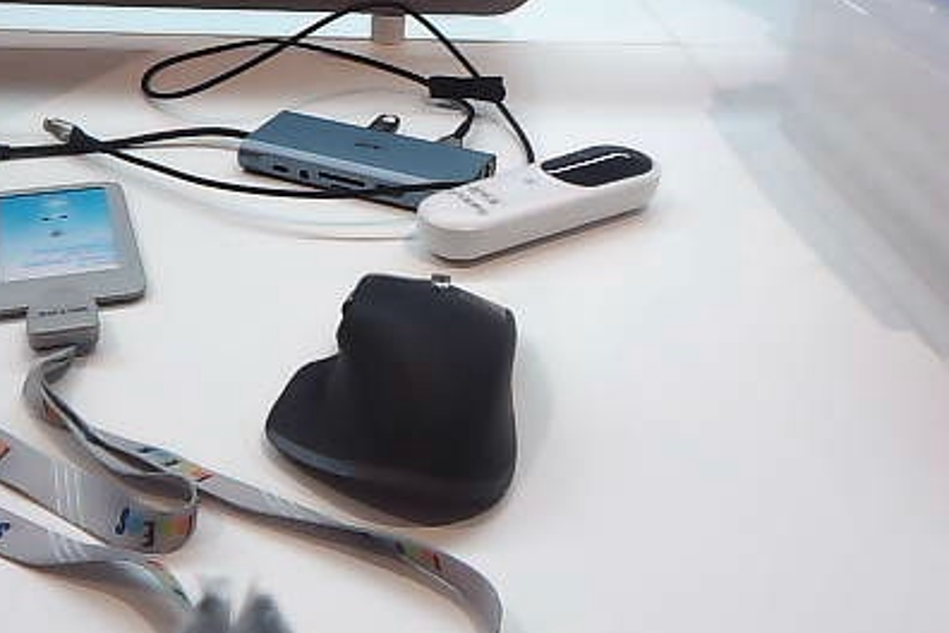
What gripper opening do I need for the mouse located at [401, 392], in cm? That'd be about 6.7cm.
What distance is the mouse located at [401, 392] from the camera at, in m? I'd say 0.342m.
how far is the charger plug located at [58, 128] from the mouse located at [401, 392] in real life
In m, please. Estimated: 0.307m.
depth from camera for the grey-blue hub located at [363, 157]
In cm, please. 53.7cm, roughly.
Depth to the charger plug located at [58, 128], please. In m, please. Estimated at 0.581m.
